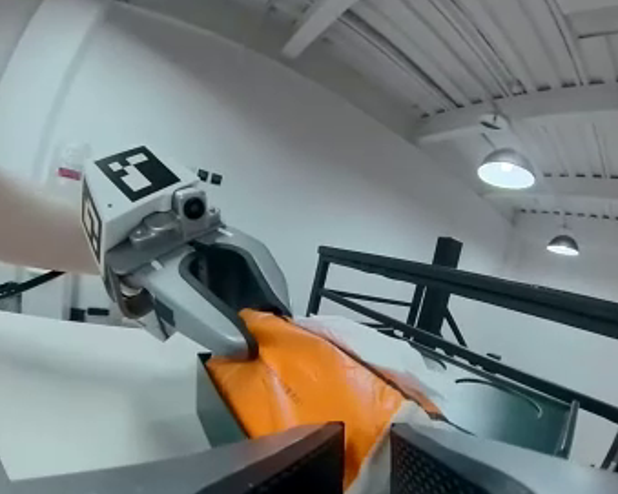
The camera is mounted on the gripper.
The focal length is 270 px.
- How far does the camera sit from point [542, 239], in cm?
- Point [542, 239] sits about 417.8 centimeters away.
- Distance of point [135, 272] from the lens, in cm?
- Point [135, 272] sits about 18.5 centimeters away.
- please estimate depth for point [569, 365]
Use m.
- Depth: 2.745 meters.
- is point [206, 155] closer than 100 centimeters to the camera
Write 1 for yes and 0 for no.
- 0
